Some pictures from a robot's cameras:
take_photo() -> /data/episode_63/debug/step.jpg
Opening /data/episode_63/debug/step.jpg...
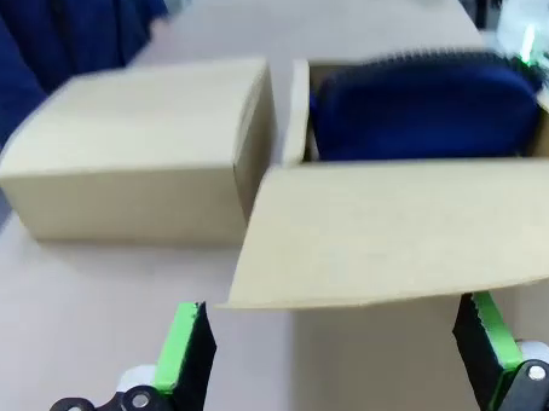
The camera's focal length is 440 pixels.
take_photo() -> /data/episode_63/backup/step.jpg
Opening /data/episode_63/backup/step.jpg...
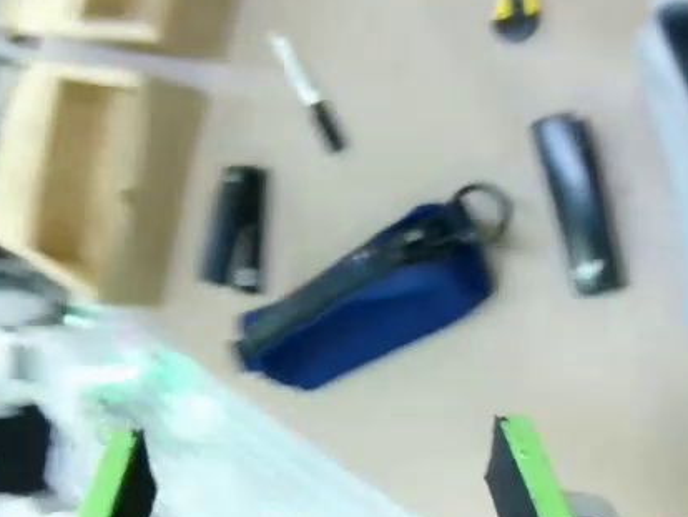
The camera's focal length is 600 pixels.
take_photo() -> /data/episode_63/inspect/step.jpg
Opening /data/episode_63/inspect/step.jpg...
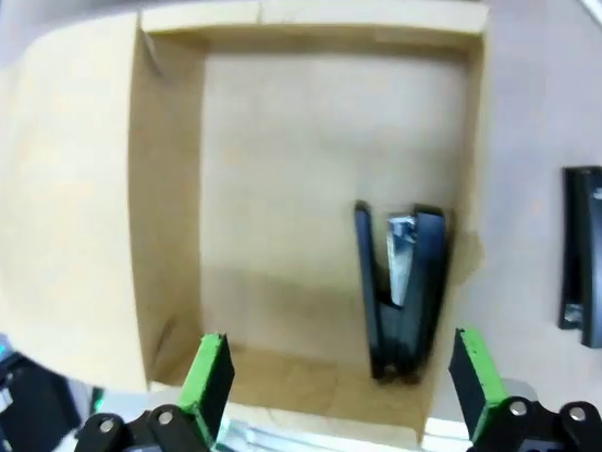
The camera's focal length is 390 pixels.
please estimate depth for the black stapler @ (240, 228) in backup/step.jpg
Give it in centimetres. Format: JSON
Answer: {"estimate_cm": 54.4}
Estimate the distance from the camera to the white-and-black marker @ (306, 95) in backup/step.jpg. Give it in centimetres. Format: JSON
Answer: {"estimate_cm": 54.1}
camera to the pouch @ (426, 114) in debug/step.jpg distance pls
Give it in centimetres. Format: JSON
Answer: {"estimate_cm": 36.0}
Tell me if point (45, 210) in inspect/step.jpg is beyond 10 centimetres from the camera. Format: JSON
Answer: {"estimate": true}
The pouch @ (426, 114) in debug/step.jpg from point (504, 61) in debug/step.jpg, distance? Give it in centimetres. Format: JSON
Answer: {"estimate_cm": 9.0}
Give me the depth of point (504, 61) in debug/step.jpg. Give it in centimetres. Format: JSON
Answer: {"estimate_cm": 33.8}
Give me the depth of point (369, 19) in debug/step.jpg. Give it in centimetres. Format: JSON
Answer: {"estimate_cm": 72.6}
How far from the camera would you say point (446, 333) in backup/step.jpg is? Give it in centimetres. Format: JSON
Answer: {"estimate_cm": 45.4}
